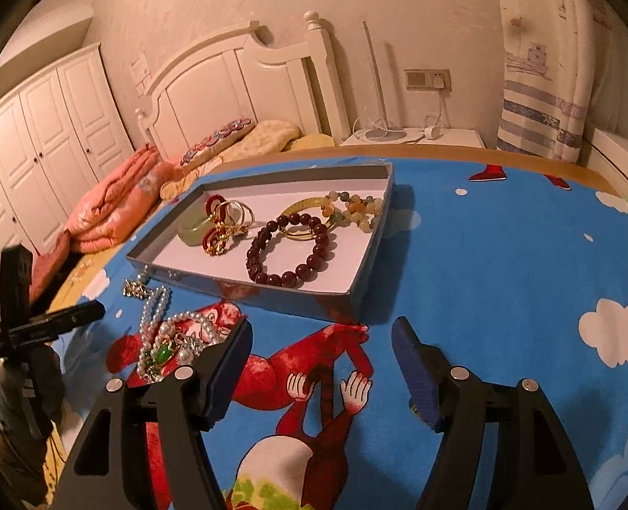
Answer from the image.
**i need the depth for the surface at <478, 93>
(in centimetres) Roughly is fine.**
66

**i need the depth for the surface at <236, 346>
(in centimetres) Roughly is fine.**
9

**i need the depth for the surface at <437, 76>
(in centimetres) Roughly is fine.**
70

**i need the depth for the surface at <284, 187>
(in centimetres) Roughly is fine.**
31

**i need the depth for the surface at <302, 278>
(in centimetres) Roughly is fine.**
19

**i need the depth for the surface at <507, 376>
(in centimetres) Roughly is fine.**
10

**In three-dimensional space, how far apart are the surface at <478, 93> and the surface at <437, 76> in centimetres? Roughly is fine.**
17

